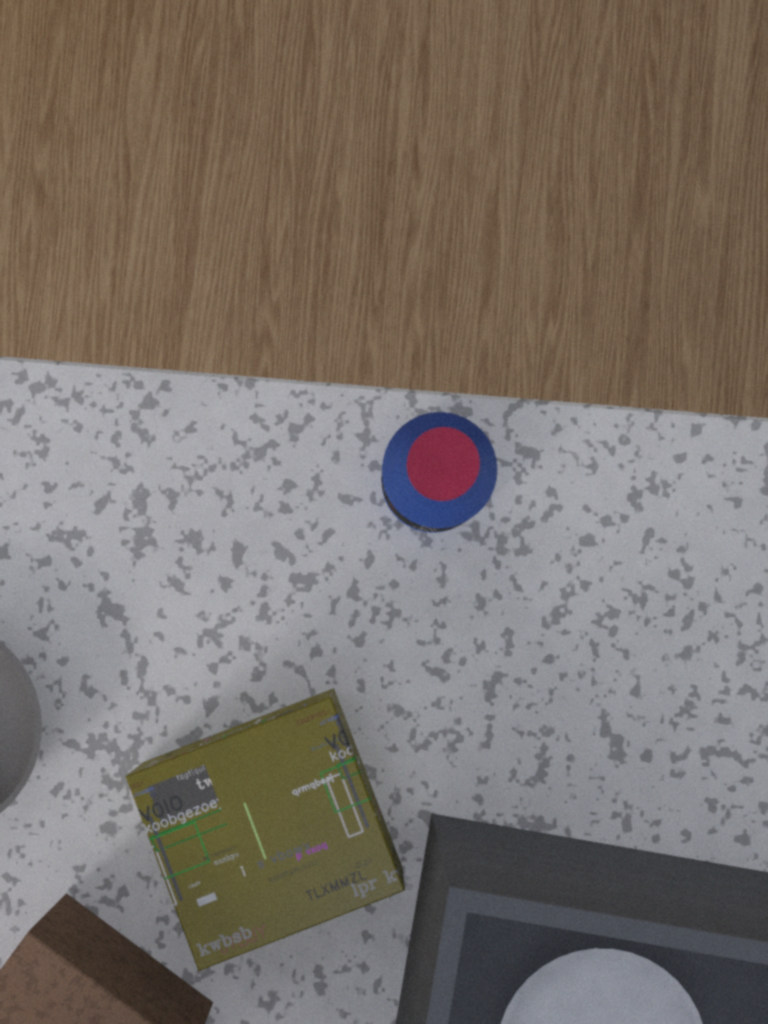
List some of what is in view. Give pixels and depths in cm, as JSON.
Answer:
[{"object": "box", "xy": [266, 829], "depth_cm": 65.1}]

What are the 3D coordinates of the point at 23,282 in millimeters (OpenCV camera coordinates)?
(-335, -213, 1356)

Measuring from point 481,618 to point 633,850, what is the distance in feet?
0.43

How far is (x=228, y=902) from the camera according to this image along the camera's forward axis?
0.65 metres

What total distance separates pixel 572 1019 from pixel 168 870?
0.680 ft

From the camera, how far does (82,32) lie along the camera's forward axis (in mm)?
1367

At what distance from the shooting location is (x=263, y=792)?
0.65 meters

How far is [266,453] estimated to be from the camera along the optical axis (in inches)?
28.05

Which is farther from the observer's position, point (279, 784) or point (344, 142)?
point (344, 142)

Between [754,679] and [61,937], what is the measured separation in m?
0.35

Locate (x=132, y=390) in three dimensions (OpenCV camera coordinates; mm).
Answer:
(-123, -59, 713)

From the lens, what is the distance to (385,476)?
634 mm

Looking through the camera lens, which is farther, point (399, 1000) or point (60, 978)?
point (399, 1000)

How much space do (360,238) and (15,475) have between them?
70.8 centimetres

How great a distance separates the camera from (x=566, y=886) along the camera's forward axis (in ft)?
1.89

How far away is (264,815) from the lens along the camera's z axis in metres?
0.65

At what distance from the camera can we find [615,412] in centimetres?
71.4

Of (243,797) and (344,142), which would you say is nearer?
(243,797)
